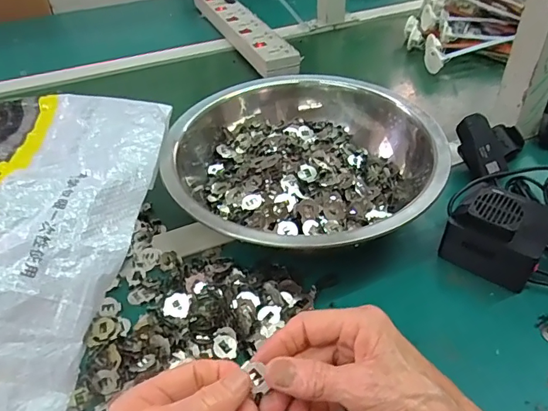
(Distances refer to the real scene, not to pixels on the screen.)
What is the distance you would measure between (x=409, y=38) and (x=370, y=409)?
674 millimetres

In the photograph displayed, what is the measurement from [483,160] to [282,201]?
0.231 meters

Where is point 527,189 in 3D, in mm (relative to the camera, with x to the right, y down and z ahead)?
(249, -16, 429)

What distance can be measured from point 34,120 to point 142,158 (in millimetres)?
128

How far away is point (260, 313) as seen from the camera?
0.355 meters

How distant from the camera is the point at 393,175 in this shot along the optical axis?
0.459 metres

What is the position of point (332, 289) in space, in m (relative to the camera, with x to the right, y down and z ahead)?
(0.051, 0.073, 0.387)

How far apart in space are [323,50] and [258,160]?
53.9cm

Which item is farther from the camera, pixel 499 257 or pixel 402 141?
pixel 402 141

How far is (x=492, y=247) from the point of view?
362 mm

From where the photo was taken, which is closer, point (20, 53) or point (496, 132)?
point (496, 132)

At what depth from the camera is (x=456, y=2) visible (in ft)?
2.570

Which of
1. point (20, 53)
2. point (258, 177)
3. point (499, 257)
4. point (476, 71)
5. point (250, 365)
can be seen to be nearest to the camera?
point (250, 365)

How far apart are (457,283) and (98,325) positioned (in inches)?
11.84

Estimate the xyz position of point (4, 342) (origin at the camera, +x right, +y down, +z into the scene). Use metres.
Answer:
(-0.163, 0.083, 0.279)

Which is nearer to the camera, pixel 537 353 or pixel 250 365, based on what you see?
pixel 250 365

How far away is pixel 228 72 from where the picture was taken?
28.13 inches

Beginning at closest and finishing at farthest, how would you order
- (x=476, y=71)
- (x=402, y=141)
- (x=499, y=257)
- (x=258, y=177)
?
(x=499, y=257)
(x=258, y=177)
(x=402, y=141)
(x=476, y=71)

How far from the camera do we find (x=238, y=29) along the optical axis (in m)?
0.765

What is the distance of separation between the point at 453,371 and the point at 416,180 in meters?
0.194

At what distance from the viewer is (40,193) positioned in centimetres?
31.4

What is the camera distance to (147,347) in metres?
0.342

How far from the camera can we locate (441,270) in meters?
0.393
